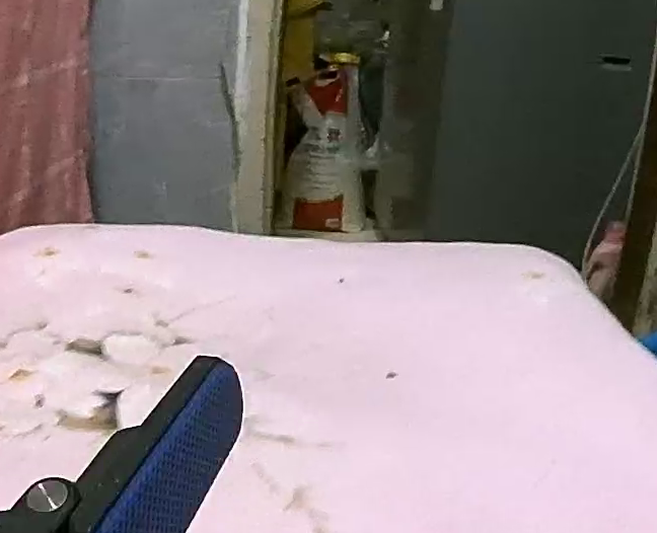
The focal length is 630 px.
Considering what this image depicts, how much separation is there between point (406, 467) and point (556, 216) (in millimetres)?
1208

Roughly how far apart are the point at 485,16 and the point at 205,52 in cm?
61.9

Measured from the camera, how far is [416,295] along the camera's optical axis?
39.5 cm

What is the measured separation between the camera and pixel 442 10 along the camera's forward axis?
3.871 feet

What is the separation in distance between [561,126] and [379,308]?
1031mm

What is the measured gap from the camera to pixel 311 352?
0.337 m

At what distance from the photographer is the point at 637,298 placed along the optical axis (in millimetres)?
1062

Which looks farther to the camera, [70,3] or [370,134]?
[370,134]

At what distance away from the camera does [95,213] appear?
0.863 meters

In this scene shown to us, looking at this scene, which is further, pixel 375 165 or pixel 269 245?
pixel 375 165

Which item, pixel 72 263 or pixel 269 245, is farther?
pixel 269 245

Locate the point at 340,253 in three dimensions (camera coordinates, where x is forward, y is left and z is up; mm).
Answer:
(462, -9, 9)

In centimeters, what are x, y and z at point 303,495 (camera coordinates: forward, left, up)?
(22.1, 1.3, -8.4)

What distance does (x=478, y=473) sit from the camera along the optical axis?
0.783ft

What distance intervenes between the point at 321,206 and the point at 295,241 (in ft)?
4.400

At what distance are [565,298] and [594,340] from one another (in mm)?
55

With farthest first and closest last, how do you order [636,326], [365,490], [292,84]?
1. [292,84]
2. [636,326]
3. [365,490]

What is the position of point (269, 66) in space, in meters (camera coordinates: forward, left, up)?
(0.815, 0.088, 0.265)

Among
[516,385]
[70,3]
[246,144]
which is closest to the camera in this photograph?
[516,385]

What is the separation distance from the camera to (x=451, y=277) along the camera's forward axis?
417 millimetres

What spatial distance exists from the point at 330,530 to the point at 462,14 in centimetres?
111.7

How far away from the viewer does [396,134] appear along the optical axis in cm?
155.5

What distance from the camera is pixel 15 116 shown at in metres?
0.536
